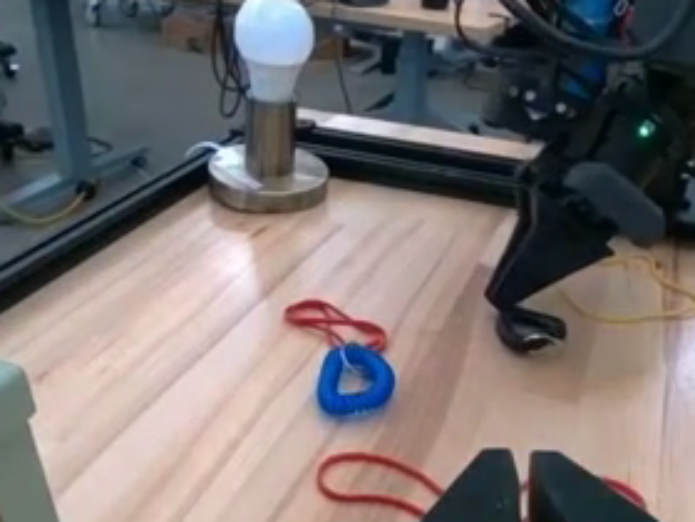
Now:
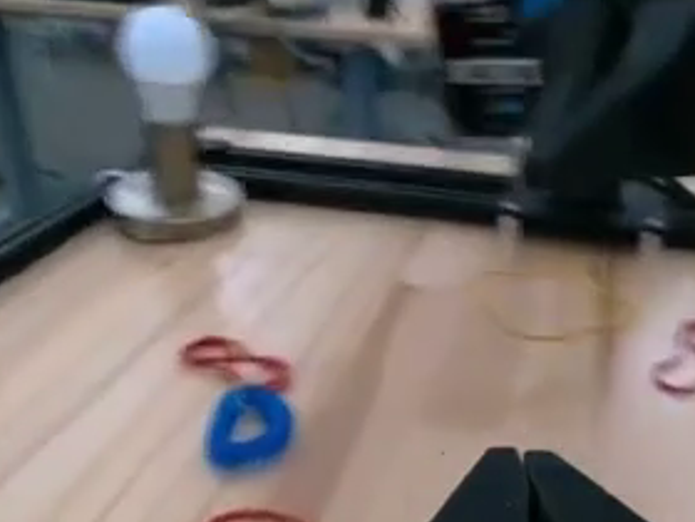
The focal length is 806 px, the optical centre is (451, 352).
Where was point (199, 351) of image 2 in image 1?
[300, 312]
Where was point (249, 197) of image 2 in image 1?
[331, 175]
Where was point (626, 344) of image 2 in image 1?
[692, 331]
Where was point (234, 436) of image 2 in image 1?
[341, 388]
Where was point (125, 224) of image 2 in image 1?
[223, 194]
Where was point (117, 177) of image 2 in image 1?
[213, 149]
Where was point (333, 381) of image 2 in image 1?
[426, 346]
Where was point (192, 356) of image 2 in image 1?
[294, 317]
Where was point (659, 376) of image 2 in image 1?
out of view
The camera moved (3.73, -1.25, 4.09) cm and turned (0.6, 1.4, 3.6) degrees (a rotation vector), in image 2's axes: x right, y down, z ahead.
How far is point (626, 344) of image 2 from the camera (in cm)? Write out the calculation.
In image 1: (692, 331)
Lens distortion: small
Without the rotation = (692, 331) rotated by (-0.6, -1.4, -3.6) degrees = (669, 325)
Parallax in x = 669 - 626 = 43 px
Pixels from centre = 669 - 451 = 218 px
Depth = (focal length · move right - pixels from centre · move ahead) / parallax = (806 · 3.73 - 218 · 4.09) / 43 = (3006.38 - 891.62) / 43 = 2114.76 / 43 = 49.2 cm
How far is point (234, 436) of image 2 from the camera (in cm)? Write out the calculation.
In image 1: (341, 388)
Lens distortion: small
Without the rotation = (341, 388) rotated by (-0.6, -1.4, -3.6) degrees = (324, 404)
Parallax in x = 324 - 234 = 90 px
Pixels from centre = 324 - 451 = -127 px
Depth = (focal length · move right - pixels from centre · move ahead) / parallax = (806 · 3.73 - (-127) · 4.09) / 90 = (3006.38 - (-519.43)) / 90 = 3525.81 / 90 = 39.2 cm
